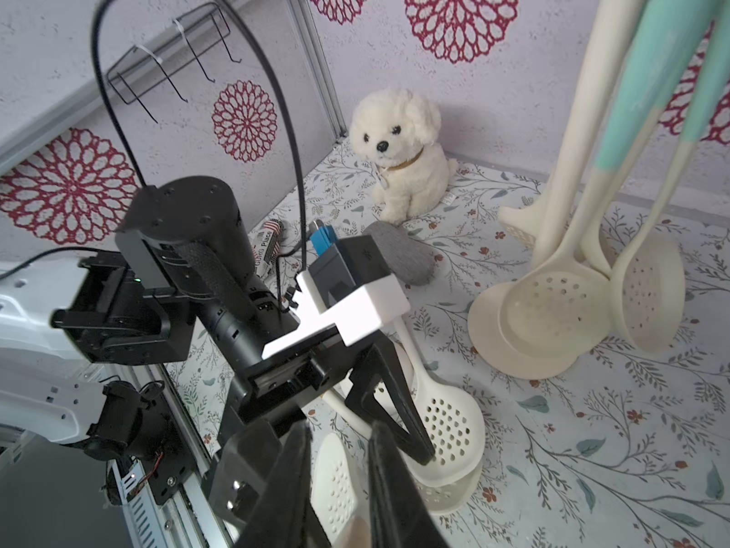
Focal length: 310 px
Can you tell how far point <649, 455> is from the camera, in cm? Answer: Point <649, 455> sits about 35.8 centimeters away.
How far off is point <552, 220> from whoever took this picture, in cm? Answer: About 28.7 centimeters.
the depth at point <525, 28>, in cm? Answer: 48.8 centimeters.
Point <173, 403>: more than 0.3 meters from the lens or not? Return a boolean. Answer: True
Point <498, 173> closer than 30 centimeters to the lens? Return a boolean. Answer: False
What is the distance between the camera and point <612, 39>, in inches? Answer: Estimated at 7.2 inches.
